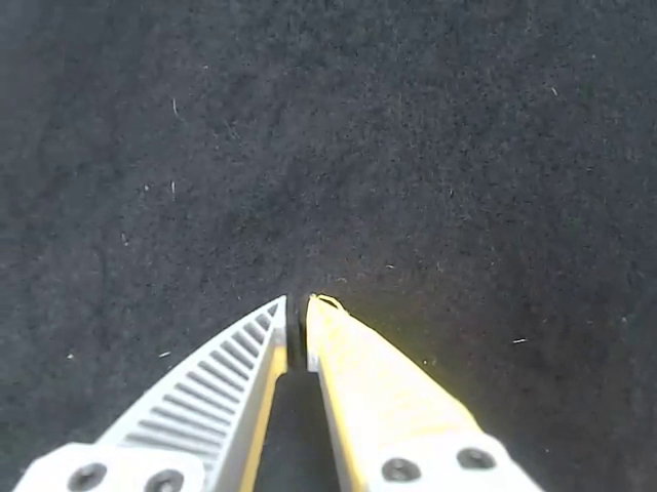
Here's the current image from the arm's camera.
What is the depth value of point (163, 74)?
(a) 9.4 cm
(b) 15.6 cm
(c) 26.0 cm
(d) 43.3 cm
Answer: b
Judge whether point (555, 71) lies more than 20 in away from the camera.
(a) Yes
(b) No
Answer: b
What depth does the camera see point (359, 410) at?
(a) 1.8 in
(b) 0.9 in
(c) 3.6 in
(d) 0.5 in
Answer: c
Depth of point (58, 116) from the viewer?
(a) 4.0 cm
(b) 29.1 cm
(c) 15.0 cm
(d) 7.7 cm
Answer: c
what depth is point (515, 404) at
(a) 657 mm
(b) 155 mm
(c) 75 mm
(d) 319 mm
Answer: b
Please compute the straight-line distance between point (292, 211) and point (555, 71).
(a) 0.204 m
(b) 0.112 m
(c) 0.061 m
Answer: b
